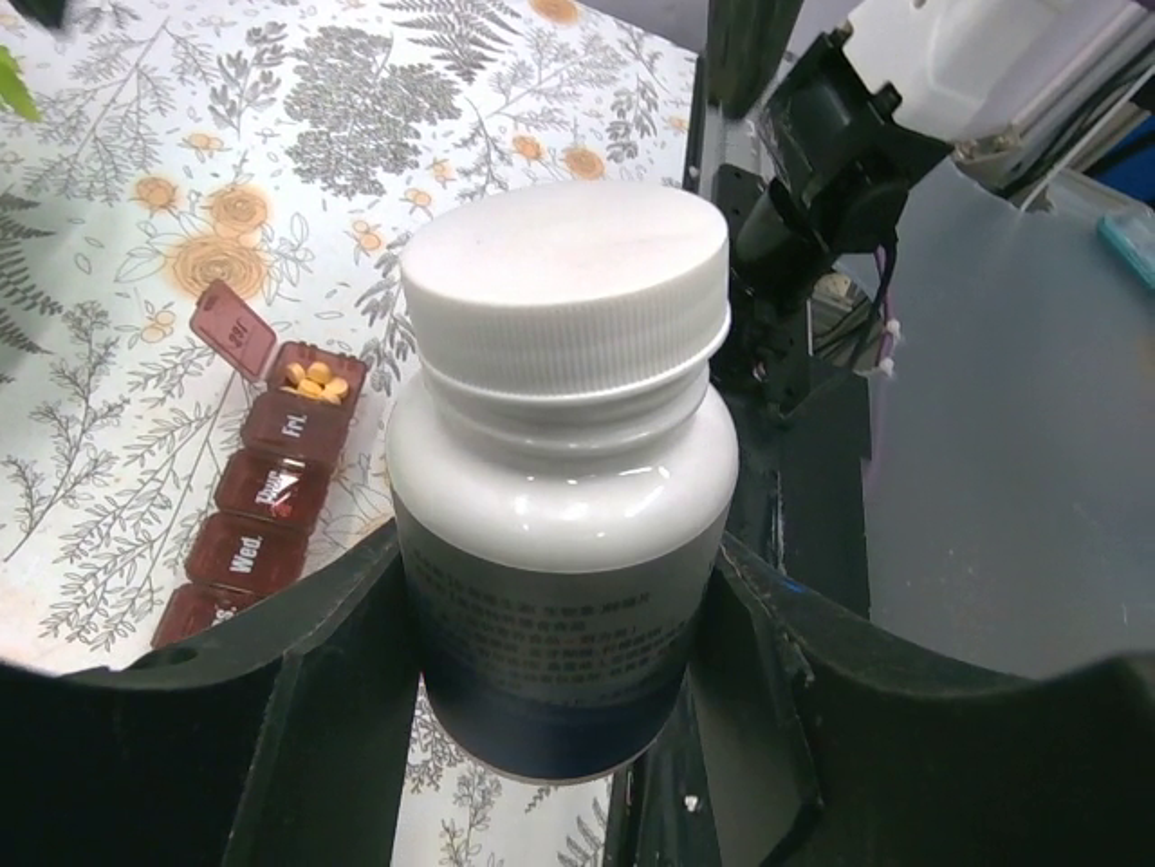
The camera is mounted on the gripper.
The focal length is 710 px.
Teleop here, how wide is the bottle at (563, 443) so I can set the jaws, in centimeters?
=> 4.5 centimeters
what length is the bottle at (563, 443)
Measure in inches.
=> 3.7 inches
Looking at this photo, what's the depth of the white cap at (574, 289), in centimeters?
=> 7.1 centimeters
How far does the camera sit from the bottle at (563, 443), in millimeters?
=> 78 millimeters
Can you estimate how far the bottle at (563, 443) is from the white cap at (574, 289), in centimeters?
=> 1.7 centimeters
